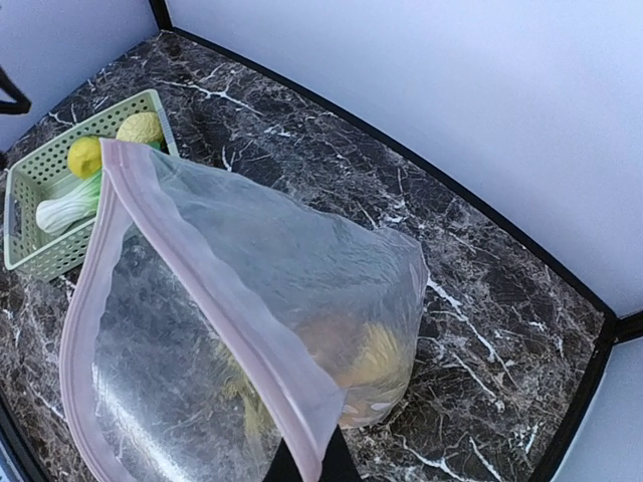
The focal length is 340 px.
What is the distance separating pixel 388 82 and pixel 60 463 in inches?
27.94

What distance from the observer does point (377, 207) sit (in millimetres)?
468

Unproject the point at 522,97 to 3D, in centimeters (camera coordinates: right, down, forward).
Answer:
(24.6, -16.8, 32.7)

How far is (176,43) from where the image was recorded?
659mm

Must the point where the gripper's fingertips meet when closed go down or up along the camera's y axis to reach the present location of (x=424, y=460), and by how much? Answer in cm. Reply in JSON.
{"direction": "down", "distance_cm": 20.1}

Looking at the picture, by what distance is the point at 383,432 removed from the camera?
1.133ft

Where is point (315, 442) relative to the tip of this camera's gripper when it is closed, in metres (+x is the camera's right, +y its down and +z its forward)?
(0.001, -0.006, -0.024)

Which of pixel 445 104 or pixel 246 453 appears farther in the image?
pixel 445 104

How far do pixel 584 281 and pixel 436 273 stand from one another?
253 millimetres

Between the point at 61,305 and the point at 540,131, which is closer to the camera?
the point at 540,131

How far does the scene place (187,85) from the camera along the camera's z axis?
58.6 centimetres

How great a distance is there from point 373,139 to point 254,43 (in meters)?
0.314

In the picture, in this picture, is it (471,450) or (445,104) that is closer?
(471,450)

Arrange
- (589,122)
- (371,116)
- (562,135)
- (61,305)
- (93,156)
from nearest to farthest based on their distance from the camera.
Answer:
(589,122), (562,135), (61,305), (93,156), (371,116)

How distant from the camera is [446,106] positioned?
16.50 inches

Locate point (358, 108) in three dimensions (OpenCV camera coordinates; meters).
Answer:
(0.077, -0.221, 0.543)

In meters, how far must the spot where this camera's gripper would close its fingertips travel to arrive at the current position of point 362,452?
0.310

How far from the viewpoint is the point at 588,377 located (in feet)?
1.170

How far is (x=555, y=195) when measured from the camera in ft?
1.242

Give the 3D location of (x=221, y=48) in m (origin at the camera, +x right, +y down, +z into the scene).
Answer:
(-0.197, -0.420, 0.652)

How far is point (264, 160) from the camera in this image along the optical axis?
19.80 inches

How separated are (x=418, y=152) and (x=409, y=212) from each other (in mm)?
120

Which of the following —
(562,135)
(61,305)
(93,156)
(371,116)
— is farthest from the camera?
(371,116)

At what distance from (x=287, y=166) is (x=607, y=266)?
50.0cm

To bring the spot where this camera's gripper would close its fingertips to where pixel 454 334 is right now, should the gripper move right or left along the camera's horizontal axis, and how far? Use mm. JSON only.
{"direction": "right", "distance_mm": 176}

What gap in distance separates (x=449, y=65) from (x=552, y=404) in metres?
0.460

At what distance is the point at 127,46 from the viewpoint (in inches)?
26.88
